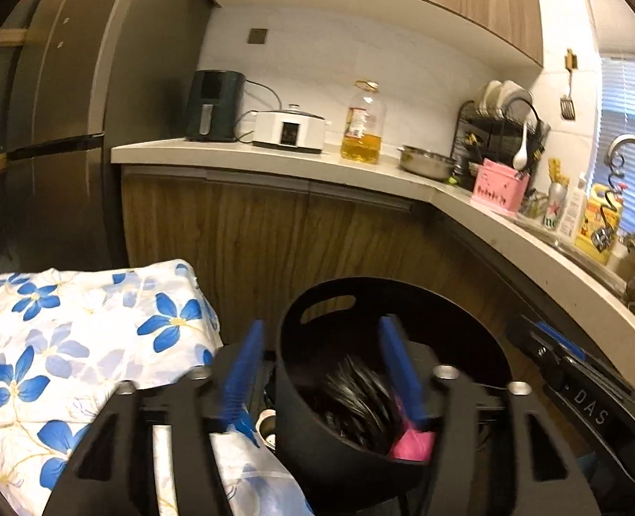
From where the picture was taken, the point at <466, 229> is about 539 millimetres away.
The distance of the point at <493, 327> from the point at <396, 174> is about 522 millimetres.
The point at <493, 327> is more remote from the camera than the point at <416, 415> by 339 millimetres.
